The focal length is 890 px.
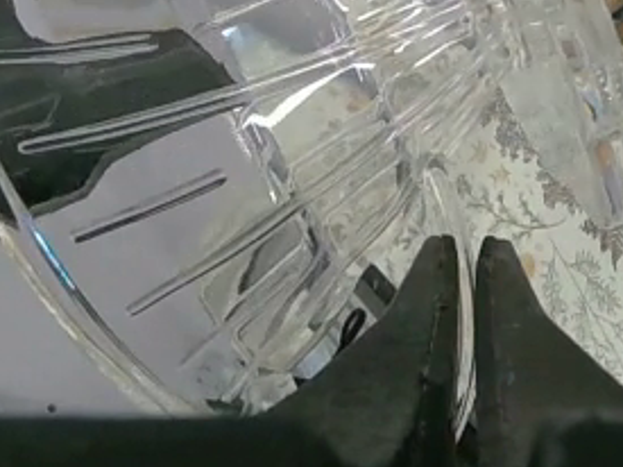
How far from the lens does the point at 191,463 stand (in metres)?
0.035

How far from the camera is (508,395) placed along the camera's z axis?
0.265ft

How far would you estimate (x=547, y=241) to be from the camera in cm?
56.8

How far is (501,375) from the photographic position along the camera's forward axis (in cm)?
8.6

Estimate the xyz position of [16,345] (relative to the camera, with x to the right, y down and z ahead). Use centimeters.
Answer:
(-26.1, 9.8, 87.6)

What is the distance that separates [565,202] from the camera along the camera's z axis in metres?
0.549

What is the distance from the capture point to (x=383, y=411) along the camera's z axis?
0.078 metres

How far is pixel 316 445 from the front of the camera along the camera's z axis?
3.6 cm

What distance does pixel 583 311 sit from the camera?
53.4cm

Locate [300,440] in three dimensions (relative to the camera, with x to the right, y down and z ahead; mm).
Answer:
(0, 8, 35)

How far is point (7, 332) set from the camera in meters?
0.867

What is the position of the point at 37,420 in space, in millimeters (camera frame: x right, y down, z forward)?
(-10, 7, 36)
